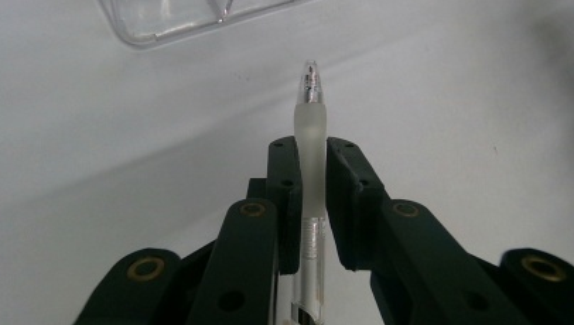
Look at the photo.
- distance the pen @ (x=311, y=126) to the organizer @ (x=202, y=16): 69 mm
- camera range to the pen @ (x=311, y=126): 105 mm
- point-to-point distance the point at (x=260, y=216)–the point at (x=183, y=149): 62 mm
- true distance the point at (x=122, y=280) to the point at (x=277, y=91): 100 mm
